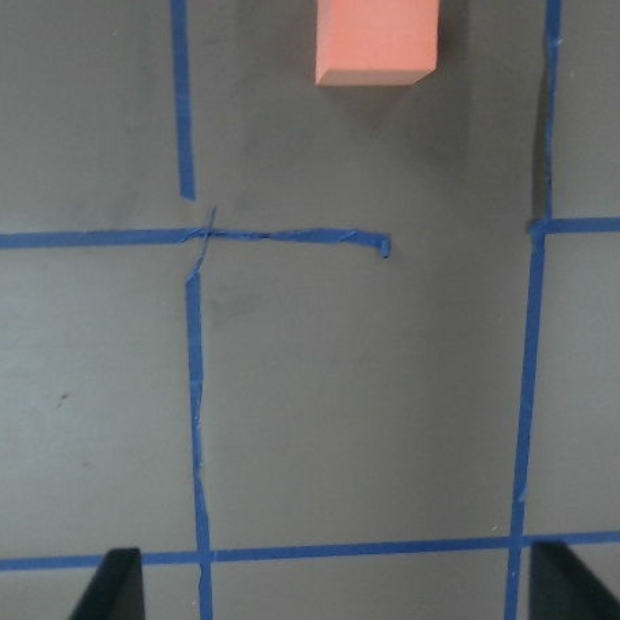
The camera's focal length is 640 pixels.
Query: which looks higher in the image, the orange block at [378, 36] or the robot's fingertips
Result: the orange block at [378, 36]
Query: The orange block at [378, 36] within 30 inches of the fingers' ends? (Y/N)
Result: Y
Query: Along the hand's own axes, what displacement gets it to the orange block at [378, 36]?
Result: right 1.5 inches, up 7.8 inches and forward 8.3 inches
